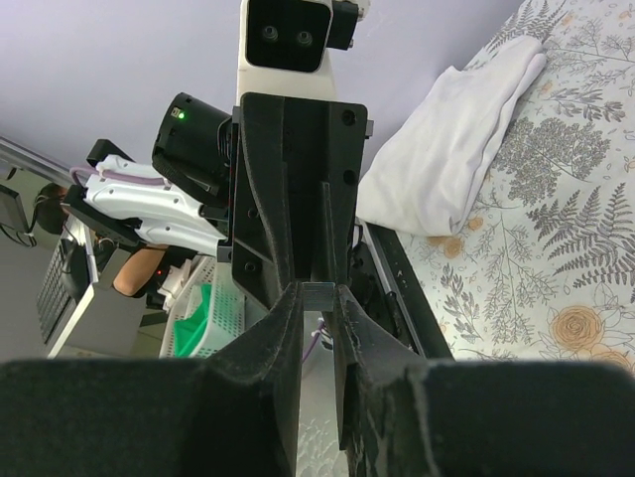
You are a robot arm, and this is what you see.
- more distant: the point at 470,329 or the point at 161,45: the point at 161,45
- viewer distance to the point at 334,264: 166 mm
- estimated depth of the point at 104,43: 604 mm
